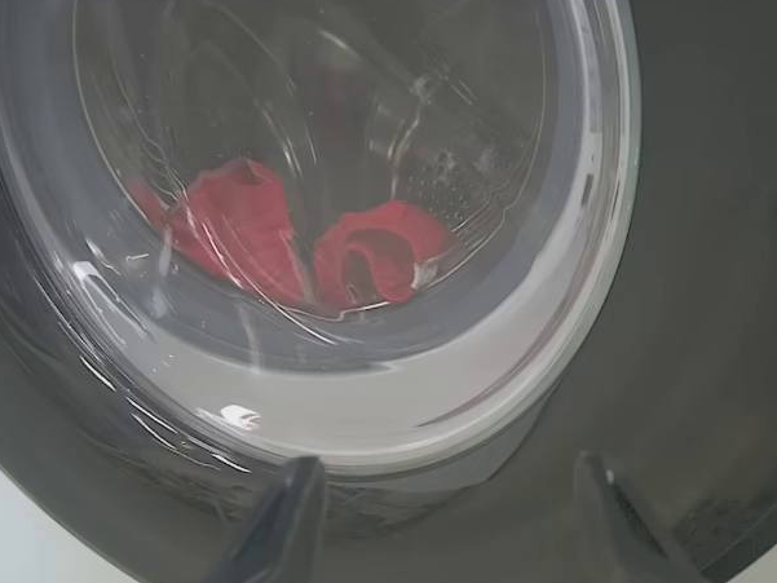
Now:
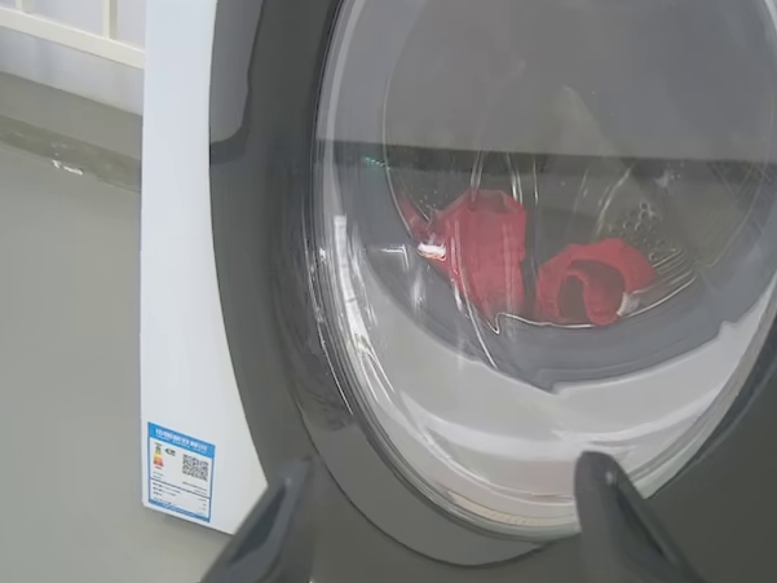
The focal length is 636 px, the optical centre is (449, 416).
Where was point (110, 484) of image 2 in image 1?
out of view
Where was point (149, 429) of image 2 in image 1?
out of view
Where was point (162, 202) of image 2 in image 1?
out of view
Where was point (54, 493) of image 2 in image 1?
out of view
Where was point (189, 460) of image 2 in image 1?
out of view
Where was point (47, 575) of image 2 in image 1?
out of view
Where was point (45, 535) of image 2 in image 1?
out of view
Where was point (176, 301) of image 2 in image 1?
out of view
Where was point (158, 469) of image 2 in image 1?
out of view
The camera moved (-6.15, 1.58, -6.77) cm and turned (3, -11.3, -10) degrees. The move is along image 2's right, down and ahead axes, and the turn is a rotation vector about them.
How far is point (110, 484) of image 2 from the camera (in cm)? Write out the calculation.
Match in image 1: out of view, so can't triangulate
Depth by eye ≈ 61.9 cm
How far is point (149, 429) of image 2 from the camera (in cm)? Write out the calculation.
Match in image 1: out of view, so can't triangulate
Depth by eye ≈ 56.3 cm
